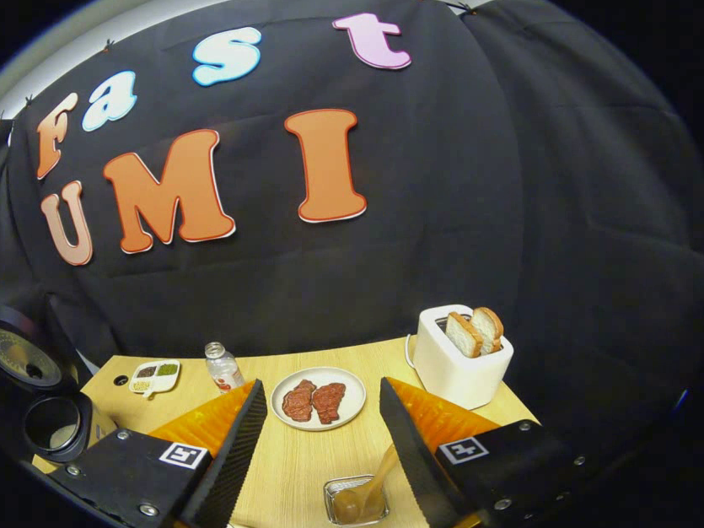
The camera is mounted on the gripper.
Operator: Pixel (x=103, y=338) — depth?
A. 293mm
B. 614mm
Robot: B
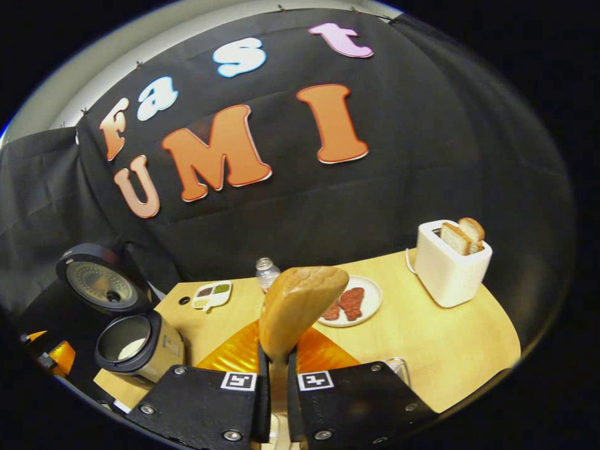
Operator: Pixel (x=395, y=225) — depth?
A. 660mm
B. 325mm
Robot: A
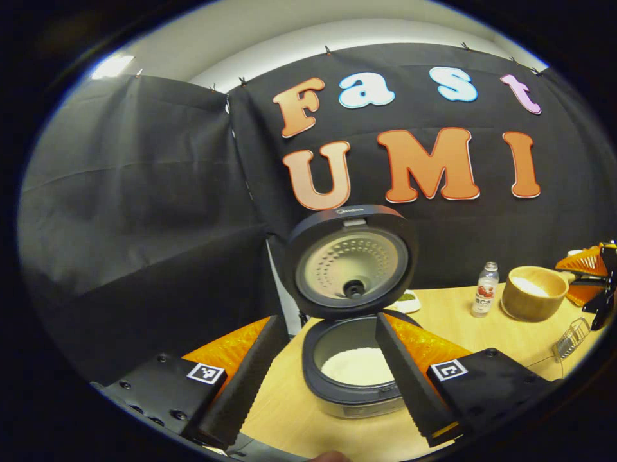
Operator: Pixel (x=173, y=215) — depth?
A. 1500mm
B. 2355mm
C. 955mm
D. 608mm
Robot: D
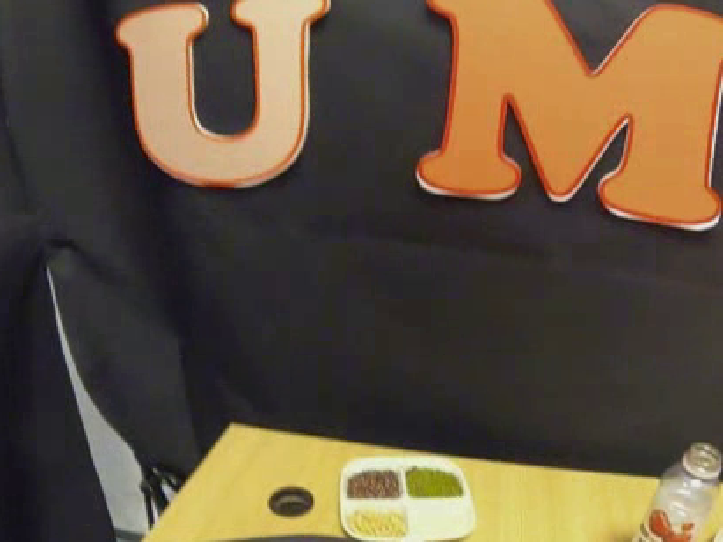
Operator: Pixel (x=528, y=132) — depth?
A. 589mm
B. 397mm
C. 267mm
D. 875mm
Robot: A
